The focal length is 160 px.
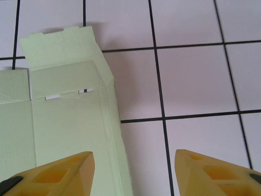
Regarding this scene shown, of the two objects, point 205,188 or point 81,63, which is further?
point 81,63

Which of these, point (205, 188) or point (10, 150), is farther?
point (10, 150)

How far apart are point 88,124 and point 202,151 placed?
0.148 metres

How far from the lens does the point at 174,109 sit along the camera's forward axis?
0.691 ft

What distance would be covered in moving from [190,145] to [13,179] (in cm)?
18.6

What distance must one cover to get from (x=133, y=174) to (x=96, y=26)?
21.0 centimetres

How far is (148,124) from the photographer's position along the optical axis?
8.13 inches

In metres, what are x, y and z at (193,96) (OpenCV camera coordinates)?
(0.084, -0.004, 0.214)

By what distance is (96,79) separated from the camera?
0.219m

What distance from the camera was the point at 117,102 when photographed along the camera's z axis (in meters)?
0.212

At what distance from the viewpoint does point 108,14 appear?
9.47 inches

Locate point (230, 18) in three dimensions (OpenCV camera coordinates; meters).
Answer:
(0.151, -0.121, 0.240)

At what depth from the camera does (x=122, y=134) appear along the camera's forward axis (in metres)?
0.204

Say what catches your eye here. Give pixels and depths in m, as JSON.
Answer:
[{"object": "tiled table", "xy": [191, 77], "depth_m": 0.220}]

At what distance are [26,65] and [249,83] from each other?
308mm

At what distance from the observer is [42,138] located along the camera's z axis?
202 millimetres

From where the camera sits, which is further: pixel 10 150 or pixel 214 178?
pixel 10 150

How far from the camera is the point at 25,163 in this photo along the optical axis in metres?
0.196
